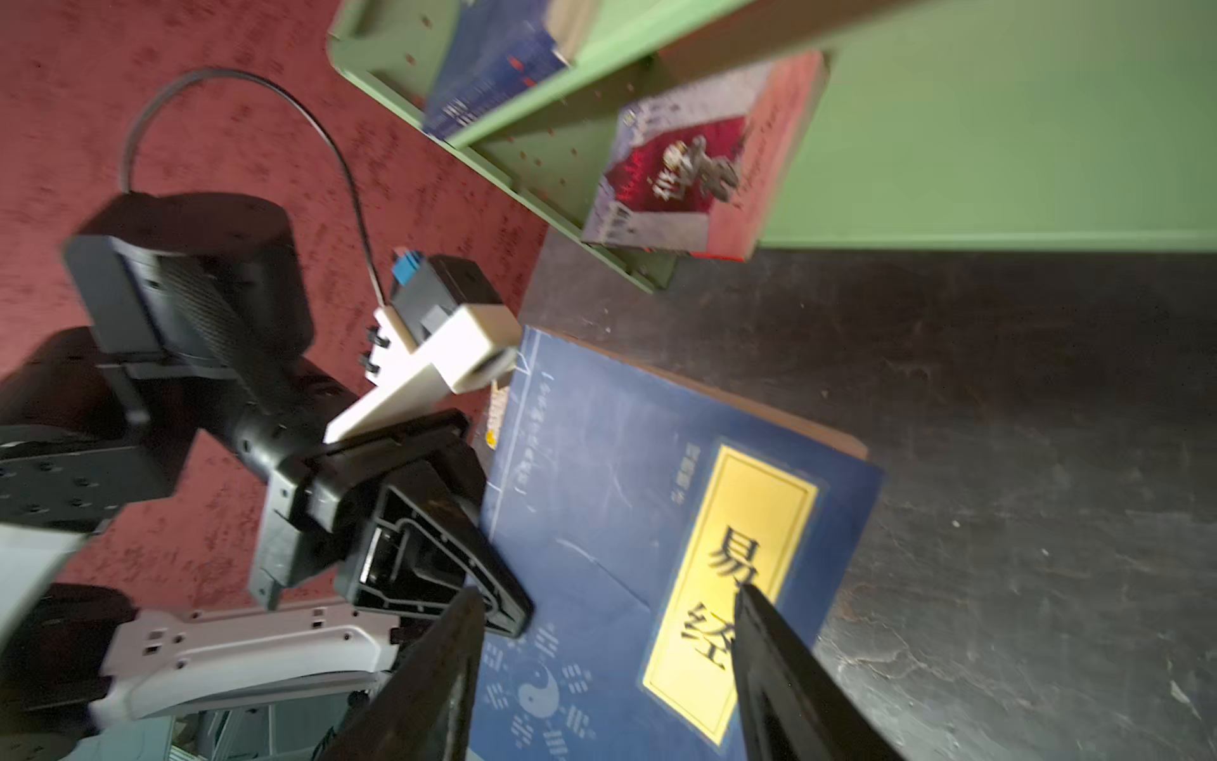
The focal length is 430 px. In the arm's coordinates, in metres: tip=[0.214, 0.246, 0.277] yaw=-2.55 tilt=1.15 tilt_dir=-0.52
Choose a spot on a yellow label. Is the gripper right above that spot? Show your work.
Yellow label: at (754, 511)
Where the gripper would land: (915, 621)
Gap right in the image ≈ 0.013 m (as if seen from straight overhead; perspective puts the point's pixel left of the landing spot)
Gap up in the image ≈ 0.028 m
Image right, in the arm's axes = (cos(yaw), sin(yaw)) = (cos(-2.55), sin(-2.55)) = (-0.830, -0.558)
Image up, in the arm's axes = (-sin(yaw), cos(yaw)) = (0.558, -0.830)
Move = gap right × image right + gap up × image up = 0.013 × (-0.830, -0.558) + 0.028 × (0.558, -0.830) = (0.005, -0.030) m
New position = tip + move = (0.214, 0.246) + (0.005, -0.030) = (0.219, 0.216) m
Length of the move = √(0.005² + (-0.030)²) = 0.030 m
Lined up (within 0.02 m)? 0.030 ≥ 0.02, so no
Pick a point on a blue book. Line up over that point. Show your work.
Blue book: at (665, 493)
Where the gripper would land: (915, 621)
Gap right in the image ≈ -0.013 m
Gap up in the image ≈ 0.035 m
Image right, in the arm's axes = (cos(yaw), sin(yaw)) = (cos(-2.55), sin(-2.55)) = (-0.830, -0.558)
Image up, in the arm's axes = (-sin(yaw), cos(yaw)) = (0.558, -0.830)
Move = gap right × image right + gap up × image up = -0.013 × (-0.830, -0.558) + 0.035 × (0.558, -0.830) = (0.030, -0.022) m
New position = tip + move = (0.214, 0.246) + (0.030, -0.022) = (0.244, 0.224) m
Length of the move = √(0.030² + (-0.022)²) = 0.037 m
Lined up already (within 0.02 m)? 0.037 ≥ 0.02, so no
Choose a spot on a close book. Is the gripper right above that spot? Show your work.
Close book: at (707, 141)
Where the gripper would land: (915, 621)
Gap right in the image ≈ -0.016 m
Gap up in the image ≈ 0.301 m
Image right, in the arm's axes = (cos(yaw), sin(yaw)) = (cos(-2.55), sin(-2.55)) = (-0.830, -0.558)
Image up, in the arm's axes = (-sin(yaw), cos(yaw)) = (0.558, -0.830)
Move = gap right × image right + gap up × image up = -0.016 × (-0.830, -0.558) + 0.301 × (0.558, -0.830) = (0.181, -0.241) m
New position = tip + move = (0.214, 0.246) + (0.181, -0.241) = (0.395, 0.005) m
Length of the move = √(0.181² + (-0.241)²) = 0.301 m
Lined up (within 0.02 m)? 0.301 ≥ 0.02, so no
